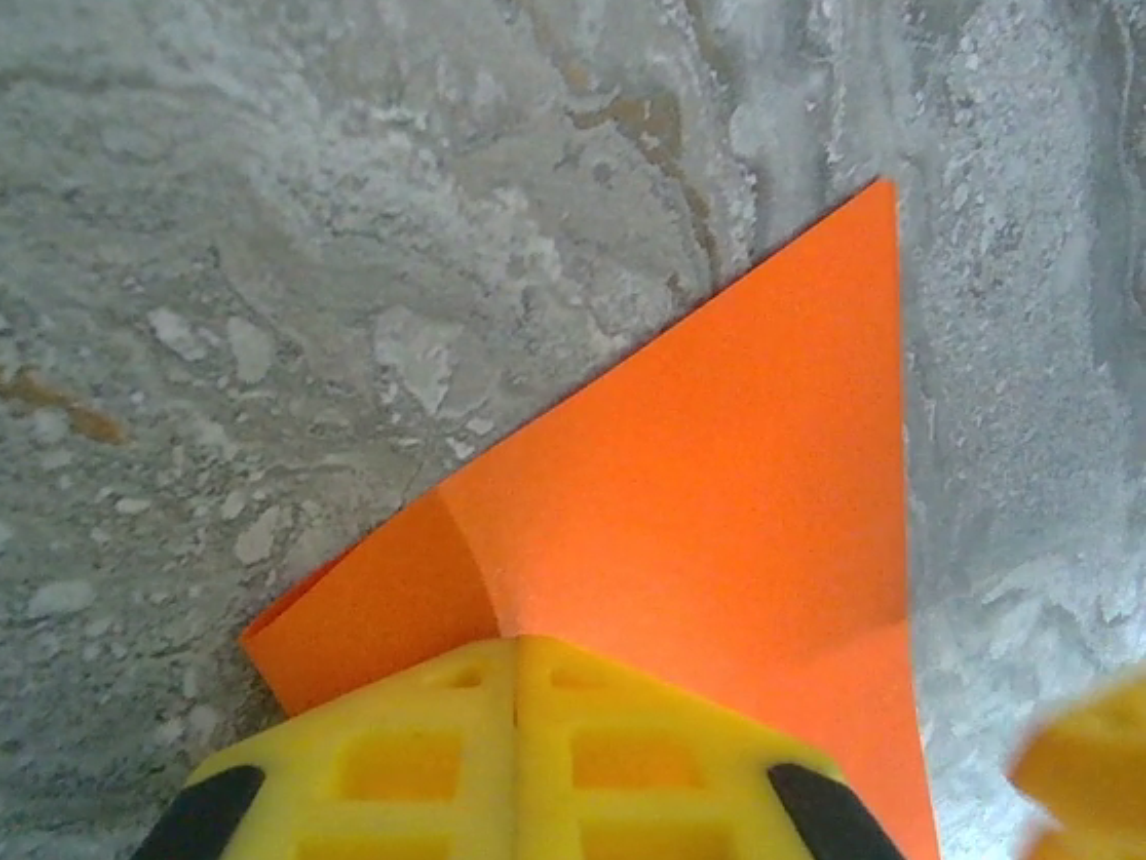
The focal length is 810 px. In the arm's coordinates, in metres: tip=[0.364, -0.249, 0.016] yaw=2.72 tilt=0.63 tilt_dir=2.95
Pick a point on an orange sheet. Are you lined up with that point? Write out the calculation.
Orange sheet: at (697, 522)
Going straight down, the gripper lands at: (505, 679)
Gap right in the image ≈ 0.030 m
Gap up in the image ≈ 0.012 m
Image right, in the arm's axes = (cos(yaw), sin(yaw)) = (cos(2.72), sin(2.72)) = (-0.912, 0.409)
Image up, in the arm's axes = (-sin(yaw), cos(yaw)) = (-0.409, -0.912)
Move = gap right × image right + gap up × image up = 0.030 × (-0.912, 0.409) + 0.012 × (-0.409, -0.912) = (-0.032, 0.001) m
New position = tip + move = (0.364, -0.249) + (-0.032, 0.001) = (0.332, -0.248) m
Distance to move = √((-0.032)² + 0.001²) = 0.032 m
Lined up (within 0.02 m)? 0.032 ≥ 0.02, so no
